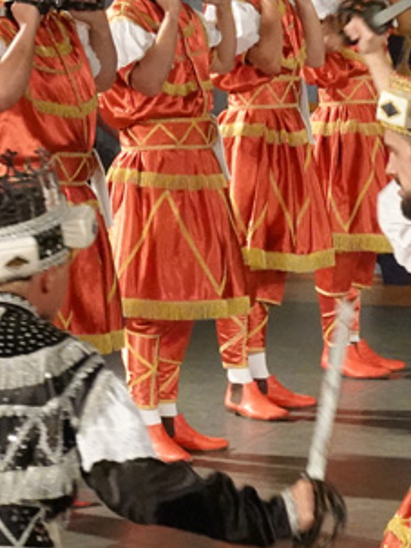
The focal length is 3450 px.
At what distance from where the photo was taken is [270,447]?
10398mm

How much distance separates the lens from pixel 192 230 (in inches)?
408

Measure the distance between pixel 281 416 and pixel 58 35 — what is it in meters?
2.12

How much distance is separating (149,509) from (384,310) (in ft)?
33.1

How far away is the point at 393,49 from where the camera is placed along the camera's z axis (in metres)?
15.1

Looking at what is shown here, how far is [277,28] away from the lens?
11.2 metres

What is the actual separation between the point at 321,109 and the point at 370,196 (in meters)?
0.46

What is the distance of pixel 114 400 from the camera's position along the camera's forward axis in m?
4.52

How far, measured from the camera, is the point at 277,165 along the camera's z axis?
11.4m

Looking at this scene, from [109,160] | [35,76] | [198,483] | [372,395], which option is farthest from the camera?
[109,160]

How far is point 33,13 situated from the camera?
29.6 feet

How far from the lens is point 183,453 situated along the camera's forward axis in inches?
401

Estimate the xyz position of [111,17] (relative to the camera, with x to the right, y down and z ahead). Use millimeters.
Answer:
(-278, -760, 10178)

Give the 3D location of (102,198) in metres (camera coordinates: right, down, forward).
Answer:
(-0.29, -0.21, 9.58)

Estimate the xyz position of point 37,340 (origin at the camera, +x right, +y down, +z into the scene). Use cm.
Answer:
(-22, 9, 458)

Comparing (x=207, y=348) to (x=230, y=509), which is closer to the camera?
(x=230, y=509)

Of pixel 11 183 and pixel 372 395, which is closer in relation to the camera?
pixel 11 183

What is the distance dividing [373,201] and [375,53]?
5.94 meters

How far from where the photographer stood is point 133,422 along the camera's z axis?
14.7 feet

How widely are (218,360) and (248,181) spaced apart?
1.60 metres

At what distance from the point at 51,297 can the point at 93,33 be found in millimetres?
4938

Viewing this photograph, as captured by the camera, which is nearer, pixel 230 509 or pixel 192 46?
pixel 230 509

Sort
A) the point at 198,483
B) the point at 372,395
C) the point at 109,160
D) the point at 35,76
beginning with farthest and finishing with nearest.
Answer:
the point at 109,160, the point at 372,395, the point at 35,76, the point at 198,483
